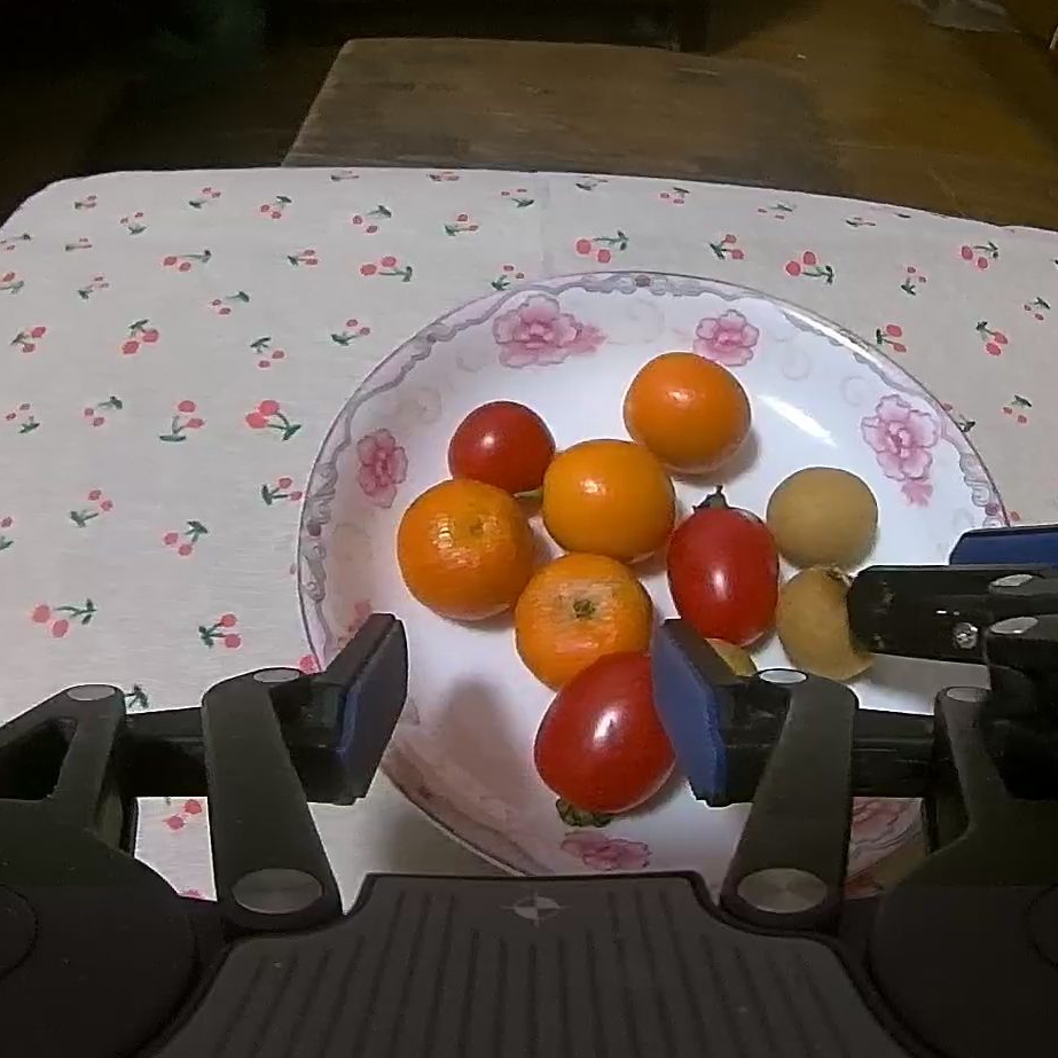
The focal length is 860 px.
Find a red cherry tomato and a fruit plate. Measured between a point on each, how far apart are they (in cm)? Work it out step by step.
Red cherry tomato: pixel (502, 445), depth ≈ 22.2 cm
Fruit plate: pixel (559, 346), depth ≈ 26.2 cm
Difference in the image plane ≈ 3.4 cm
Depth difference = 26.2 - 22.2 = 4.0 cm
Straight-line distance = sqrt(difference in the image plane^2 + depth difference^2) = sqrt(3.4^2 + 4.0^2) = 5.2 cm
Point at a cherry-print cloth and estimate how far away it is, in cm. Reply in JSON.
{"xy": [69, 491], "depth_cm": 24.0}
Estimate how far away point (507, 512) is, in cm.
20.7
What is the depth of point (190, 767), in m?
0.090
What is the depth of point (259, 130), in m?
0.788
